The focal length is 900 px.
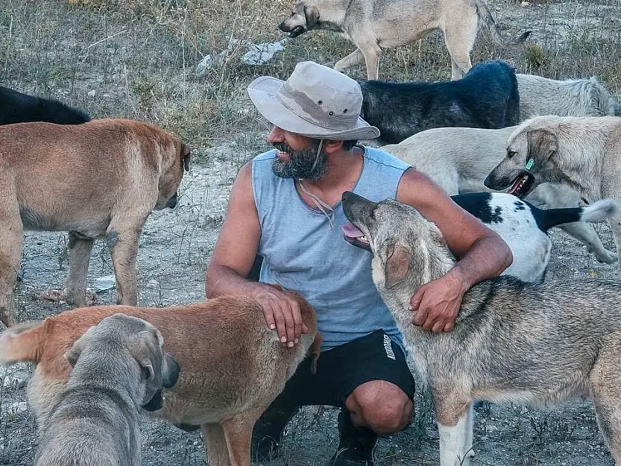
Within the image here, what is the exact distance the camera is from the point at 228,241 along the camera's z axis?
4037 millimetres

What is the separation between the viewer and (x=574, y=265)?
6986 mm

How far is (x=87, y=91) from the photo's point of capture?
384 inches

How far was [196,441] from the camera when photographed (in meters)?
4.52

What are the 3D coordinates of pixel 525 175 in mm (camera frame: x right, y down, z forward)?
(1448, -387, 6131)

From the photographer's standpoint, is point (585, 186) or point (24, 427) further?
point (585, 186)

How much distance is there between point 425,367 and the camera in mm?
3803

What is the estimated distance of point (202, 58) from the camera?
34.8 feet

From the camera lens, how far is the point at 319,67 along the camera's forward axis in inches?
151

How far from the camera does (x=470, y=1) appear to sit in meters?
10.7

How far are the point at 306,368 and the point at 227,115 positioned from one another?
5.27m

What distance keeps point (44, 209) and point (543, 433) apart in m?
3.06

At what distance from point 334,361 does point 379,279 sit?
0.52 meters

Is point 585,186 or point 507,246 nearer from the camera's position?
point 507,246

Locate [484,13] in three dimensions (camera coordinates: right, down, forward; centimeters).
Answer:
(205, -259, 1070)

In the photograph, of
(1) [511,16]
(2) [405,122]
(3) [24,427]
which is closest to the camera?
(3) [24,427]

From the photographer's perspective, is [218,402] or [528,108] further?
[528,108]

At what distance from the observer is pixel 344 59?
35.4 feet

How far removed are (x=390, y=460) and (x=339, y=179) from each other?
4.60 ft

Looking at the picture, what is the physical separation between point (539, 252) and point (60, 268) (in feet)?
11.6

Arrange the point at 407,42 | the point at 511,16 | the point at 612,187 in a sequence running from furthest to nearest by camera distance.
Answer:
the point at 511,16, the point at 407,42, the point at 612,187

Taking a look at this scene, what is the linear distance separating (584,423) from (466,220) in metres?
1.45

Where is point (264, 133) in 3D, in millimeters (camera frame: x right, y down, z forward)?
(-458, -990, 8954)
